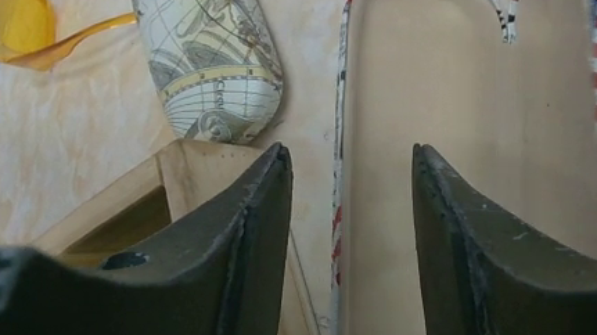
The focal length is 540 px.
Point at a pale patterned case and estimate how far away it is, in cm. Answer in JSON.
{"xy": [214, 65], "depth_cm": 24.5}
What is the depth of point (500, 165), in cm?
18.7
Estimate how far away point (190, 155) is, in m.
0.22
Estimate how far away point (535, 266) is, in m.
0.07
